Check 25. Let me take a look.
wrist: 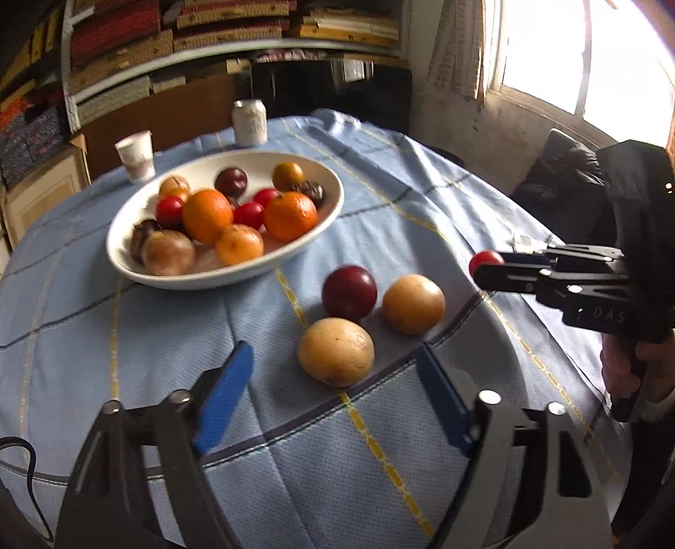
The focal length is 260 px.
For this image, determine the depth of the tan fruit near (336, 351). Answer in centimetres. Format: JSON {"answer_cm": 13.5}
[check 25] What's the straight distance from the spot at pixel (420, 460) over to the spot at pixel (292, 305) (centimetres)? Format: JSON {"answer_cm": 13.8}
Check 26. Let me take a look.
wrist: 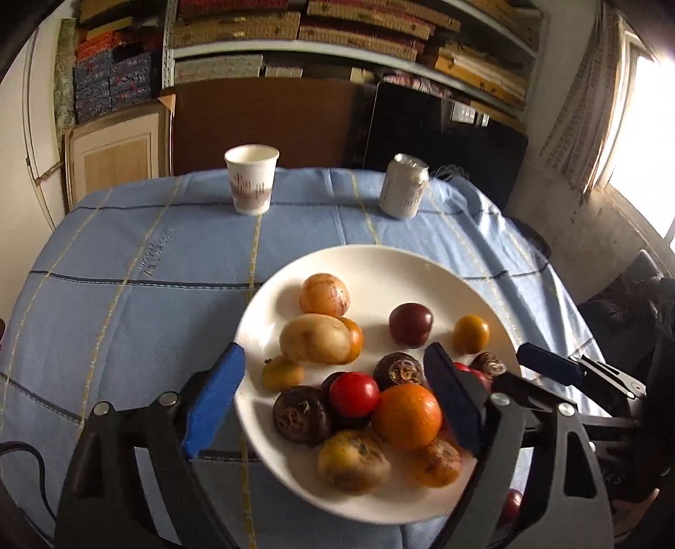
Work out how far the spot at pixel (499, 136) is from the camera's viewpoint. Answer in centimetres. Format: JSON {"answer_cm": 101.5}
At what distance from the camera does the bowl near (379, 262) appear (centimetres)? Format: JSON {"answer_cm": 27.4}
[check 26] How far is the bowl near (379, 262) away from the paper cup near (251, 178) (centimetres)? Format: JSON {"answer_cm": 19.1}
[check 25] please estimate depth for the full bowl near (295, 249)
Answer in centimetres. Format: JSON {"answer_cm": 18.4}
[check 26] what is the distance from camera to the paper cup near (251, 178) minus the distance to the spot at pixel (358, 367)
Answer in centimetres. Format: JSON {"answer_cm": 9.4}
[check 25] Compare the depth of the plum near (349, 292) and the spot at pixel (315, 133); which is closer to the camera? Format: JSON {"answer": "plum near (349, 292)"}
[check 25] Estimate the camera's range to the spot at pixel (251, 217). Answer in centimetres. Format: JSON {"answer_cm": 21.5}
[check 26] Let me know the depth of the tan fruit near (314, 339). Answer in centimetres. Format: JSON {"answer_cm": 16.8}
